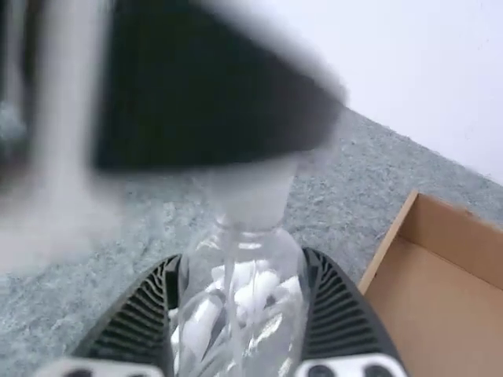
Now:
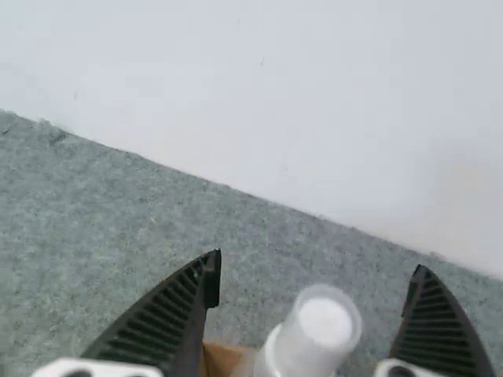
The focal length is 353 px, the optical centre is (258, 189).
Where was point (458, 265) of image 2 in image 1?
out of view
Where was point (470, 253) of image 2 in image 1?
out of view
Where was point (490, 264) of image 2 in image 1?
out of view
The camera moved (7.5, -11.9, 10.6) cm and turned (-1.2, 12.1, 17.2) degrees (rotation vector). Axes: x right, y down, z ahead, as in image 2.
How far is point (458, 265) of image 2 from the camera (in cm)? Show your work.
Same point in image 1: out of view, so can't triangulate
Estimated depth: about 42.0 cm
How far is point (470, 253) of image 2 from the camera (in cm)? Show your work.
Same point in image 1: out of view, so can't triangulate
Estimated depth: about 40.9 cm
